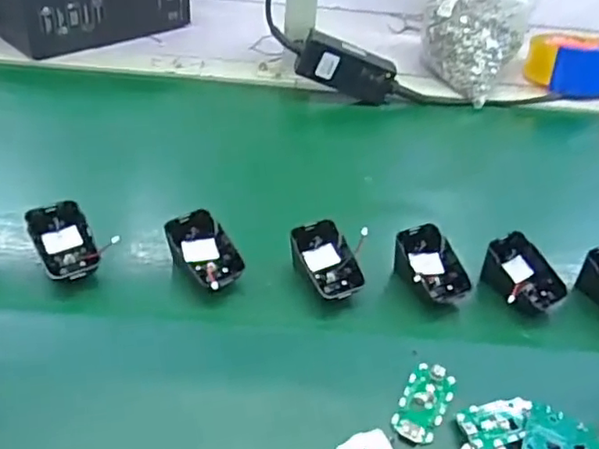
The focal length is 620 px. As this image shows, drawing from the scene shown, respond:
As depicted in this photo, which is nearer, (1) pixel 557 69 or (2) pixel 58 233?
(2) pixel 58 233

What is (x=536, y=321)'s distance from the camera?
0.510 m

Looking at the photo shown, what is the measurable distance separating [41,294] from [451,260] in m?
0.338

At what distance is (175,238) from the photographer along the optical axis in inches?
20.02

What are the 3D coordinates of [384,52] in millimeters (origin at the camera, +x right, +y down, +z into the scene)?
(123, -251, 903)

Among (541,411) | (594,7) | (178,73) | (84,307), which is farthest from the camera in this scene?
(594,7)

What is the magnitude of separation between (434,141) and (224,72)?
0.290 m

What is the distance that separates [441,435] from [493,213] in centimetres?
50.5

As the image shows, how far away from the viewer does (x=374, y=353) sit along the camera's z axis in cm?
46.9

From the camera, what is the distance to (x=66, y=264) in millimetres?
502

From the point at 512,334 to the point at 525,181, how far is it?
16.27 inches

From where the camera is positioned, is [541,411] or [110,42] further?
[110,42]

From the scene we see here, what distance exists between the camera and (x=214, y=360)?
0.455 m

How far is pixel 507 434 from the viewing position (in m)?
0.410

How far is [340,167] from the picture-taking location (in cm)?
83.3

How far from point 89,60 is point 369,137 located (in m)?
0.376

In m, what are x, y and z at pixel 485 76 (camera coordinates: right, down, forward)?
(0.236, -0.188, 0.789)

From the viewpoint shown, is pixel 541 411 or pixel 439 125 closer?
pixel 541 411

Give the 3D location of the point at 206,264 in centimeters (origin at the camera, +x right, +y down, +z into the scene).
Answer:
(-7.7, 3.3, 51.3)

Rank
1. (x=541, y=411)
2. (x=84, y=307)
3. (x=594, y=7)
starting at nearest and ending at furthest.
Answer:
1. (x=541, y=411)
2. (x=84, y=307)
3. (x=594, y=7)

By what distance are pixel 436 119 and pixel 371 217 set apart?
0.511 ft

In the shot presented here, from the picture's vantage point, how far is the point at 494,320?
1.708 feet

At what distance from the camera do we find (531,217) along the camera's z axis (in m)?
0.874
